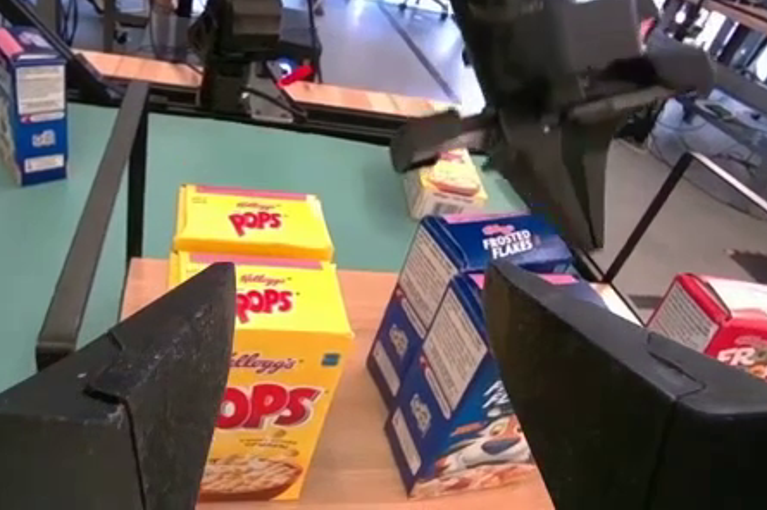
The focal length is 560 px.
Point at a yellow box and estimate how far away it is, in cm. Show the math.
Pixel: (249, 223)
Edge pixels: (178, 217), (326, 228)
Span in the image = sqrt((326 - 178)^2 + (228 - 217)^2) = 148 px
Real span ≈ 6.7 cm
Distance = focal length * real span / span in the image = 560 * 6.7 / 148 = 25.4 cm
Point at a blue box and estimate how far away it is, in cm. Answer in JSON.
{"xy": [459, 448], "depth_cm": 27.2}
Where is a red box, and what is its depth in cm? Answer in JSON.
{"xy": [759, 326], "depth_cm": 27.3}
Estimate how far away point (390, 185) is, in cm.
63.9
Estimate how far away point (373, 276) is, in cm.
43.6
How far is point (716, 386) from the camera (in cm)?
6.0
